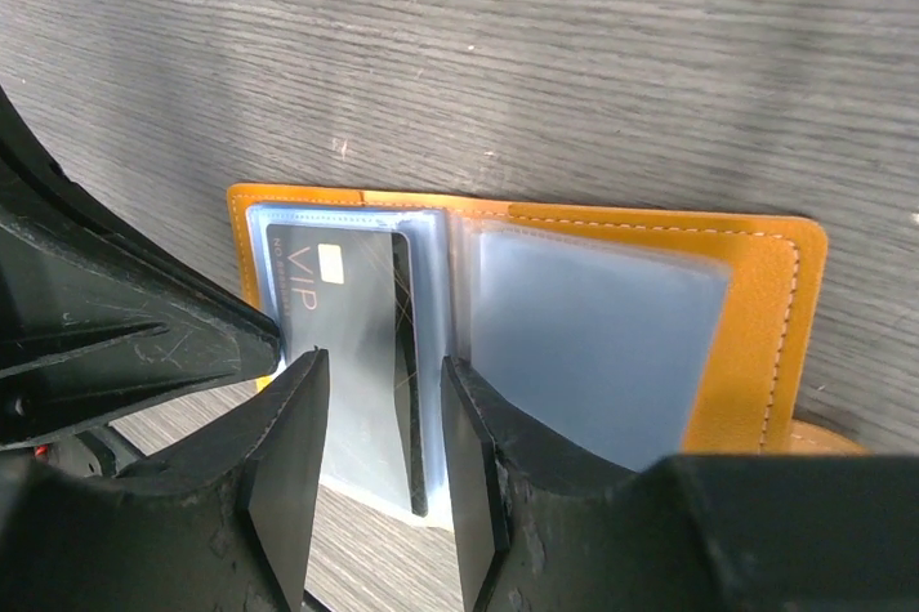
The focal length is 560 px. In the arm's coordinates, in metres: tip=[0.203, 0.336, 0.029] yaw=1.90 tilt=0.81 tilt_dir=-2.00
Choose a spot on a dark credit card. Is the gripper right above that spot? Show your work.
Dark credit card: at (340, 269)
Spot straight below the gripper: (395, 358)
Error right in the picture ≈ -0.019 m
Error up in the picture ≈ 0.022 m
Picture right, in the arm's axes = (cos(yaw), sin(yaw)) = (cos(1.90), sin(1.90)) = (-0.323, 0.946)
Picture up, in the arm's axes = (-sin(yaw), cos(yaw)) = (-0.946, -0.323)
Move = error right × picture right + error up × picture up = -0.019 × (-0.323, 0.946) + 0.022 × (-0.946, -0.323) = (-0.015, -0.025) m
New position = tip + move = (0.203, 0.336) + (-0.015, -0.025) = (0.188, 0.311) m
Distance to move = √((-0.015)² + (-0.025)²) = 0.029 m
Lined up (within 0.02 m)? 0.029 ≥ 0.02, so no
